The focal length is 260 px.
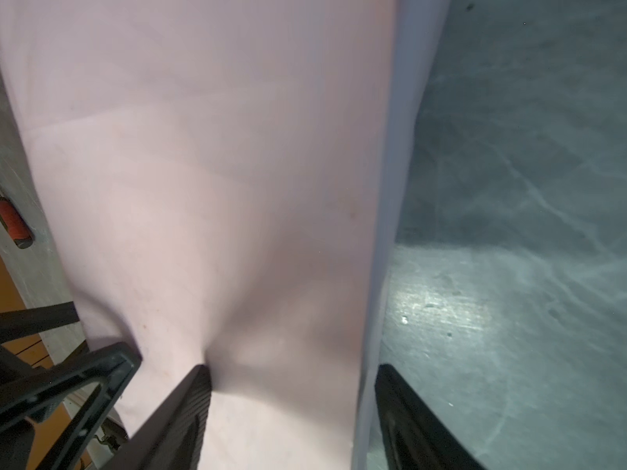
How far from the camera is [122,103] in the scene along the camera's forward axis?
0.056 meters

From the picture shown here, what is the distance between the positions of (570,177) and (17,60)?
0.176 m

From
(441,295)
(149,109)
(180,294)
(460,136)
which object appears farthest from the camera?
(441,295)

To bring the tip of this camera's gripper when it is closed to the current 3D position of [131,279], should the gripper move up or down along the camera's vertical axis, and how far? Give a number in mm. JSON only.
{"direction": "up", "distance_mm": 33}

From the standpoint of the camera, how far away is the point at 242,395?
9.0cm

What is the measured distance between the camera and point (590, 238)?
0.338 ft

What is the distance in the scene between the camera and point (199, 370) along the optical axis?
0.086 meters

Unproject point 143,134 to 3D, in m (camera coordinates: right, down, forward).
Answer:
(-0.039, -0.022, 0.057)

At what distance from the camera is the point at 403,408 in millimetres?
76

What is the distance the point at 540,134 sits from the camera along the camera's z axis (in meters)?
0.098

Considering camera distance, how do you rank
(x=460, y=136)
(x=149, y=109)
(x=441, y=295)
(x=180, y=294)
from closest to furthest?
(x=149, y=109)
(x=180, y=294)
(x=460, y=136)
(x=441, y=295)

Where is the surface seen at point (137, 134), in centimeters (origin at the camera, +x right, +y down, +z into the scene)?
(-4.1, -2.2, 5.8)

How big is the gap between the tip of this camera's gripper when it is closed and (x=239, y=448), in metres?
0.038

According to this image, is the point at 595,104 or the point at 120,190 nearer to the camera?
the point at 120,190

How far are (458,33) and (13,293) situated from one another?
2.361 ft

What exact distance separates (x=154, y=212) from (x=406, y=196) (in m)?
0.100

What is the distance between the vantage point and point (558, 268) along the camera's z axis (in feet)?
0.361

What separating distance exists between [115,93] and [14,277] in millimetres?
605

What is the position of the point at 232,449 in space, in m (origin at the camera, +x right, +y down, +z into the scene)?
(-0.033, 0.081, 0.106)

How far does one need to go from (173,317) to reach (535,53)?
0.147 metres

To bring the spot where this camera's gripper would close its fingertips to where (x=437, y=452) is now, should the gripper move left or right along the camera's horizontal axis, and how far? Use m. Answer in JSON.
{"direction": "right", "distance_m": 0.036}

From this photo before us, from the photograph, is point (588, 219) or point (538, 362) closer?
point (588, 219)

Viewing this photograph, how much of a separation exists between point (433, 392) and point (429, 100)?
0.139m

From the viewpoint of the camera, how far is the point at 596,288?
0.353ft

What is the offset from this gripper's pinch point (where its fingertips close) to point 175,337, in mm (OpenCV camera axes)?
(-42, -12, 0)

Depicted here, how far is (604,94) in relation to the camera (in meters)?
0.089
